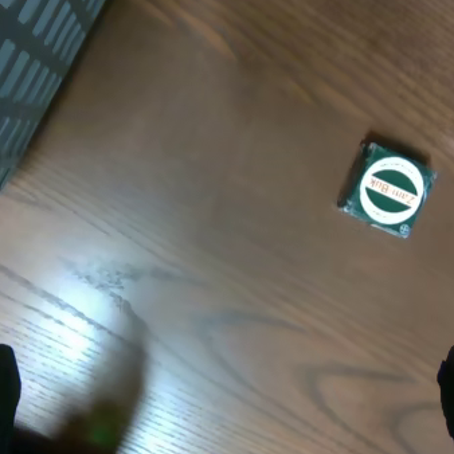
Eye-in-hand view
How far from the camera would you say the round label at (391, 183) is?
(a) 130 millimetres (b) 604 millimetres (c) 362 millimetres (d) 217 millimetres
(c) 362 millimetres
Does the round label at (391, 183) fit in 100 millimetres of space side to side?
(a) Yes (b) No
(a) Yes
